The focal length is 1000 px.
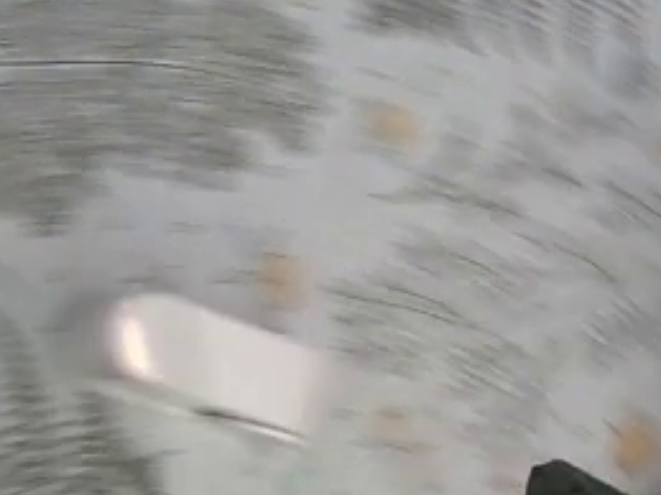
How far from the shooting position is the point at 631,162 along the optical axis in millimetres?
349

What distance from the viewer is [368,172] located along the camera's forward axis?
0.307m

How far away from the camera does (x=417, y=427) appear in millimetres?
298

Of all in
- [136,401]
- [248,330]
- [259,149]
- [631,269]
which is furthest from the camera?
[631,269]

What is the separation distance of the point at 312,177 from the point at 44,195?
0.259 feet

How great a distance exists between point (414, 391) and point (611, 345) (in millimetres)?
75

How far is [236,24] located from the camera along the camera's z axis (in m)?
0.298

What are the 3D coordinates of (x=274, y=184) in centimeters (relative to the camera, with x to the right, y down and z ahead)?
(-1.7, -1.8, 29.3)

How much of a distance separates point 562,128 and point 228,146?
0.384 ft

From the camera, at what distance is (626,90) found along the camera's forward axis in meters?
0.353

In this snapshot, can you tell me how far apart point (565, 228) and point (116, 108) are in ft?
0.492

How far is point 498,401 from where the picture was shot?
0.311m

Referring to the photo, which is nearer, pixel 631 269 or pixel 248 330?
pixel 248 330

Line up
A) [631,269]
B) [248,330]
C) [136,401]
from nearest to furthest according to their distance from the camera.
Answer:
[248,330]
[136,401]
[631,269]

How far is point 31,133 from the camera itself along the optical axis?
0.267 m

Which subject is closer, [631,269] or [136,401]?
[136,401]

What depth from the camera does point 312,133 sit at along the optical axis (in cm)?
30.1

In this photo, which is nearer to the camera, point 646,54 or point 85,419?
point 85,419

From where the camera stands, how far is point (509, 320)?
31.8 centimetres

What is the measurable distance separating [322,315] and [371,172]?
4.7 centimetres

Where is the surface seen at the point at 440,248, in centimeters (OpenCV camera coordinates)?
(3.3, 0.1, 31.2)

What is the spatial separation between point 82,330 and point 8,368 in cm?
2.2

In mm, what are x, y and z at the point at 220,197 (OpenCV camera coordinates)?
(-32, -14, 286)
